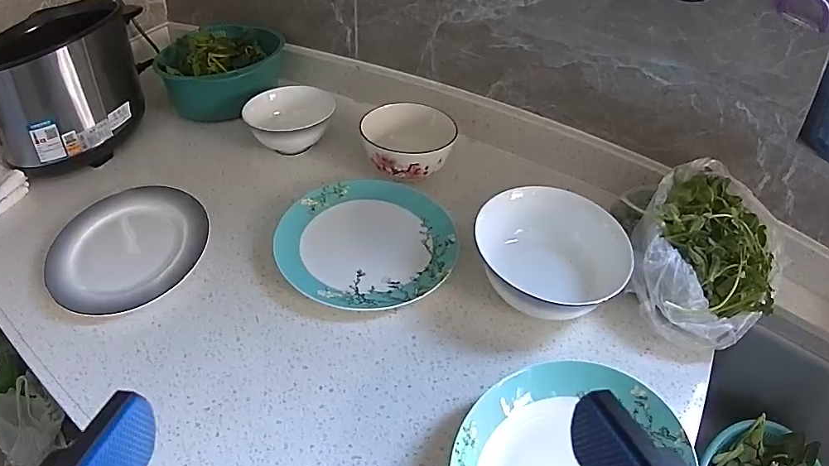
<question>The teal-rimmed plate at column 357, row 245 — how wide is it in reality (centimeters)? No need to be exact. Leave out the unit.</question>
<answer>19</answer>
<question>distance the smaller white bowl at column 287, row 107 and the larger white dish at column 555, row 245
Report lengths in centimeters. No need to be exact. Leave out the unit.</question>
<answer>38</answer>
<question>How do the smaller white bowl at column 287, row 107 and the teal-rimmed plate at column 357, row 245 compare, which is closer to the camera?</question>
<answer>teal-rimmed plate</answer>
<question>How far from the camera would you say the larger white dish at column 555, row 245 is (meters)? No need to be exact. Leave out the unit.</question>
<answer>0.51</answer>
